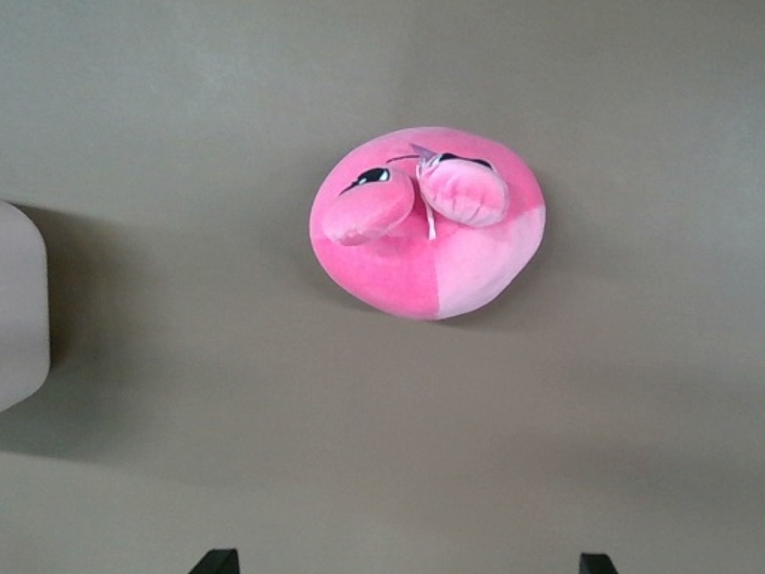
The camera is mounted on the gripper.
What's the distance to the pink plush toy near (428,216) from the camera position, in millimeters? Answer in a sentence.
The pink plush toy near (428,216) is at a depth of 375 mm.
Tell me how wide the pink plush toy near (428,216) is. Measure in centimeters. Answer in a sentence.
The true width of the pink plush toy near (428,216) is 16.4 cm.
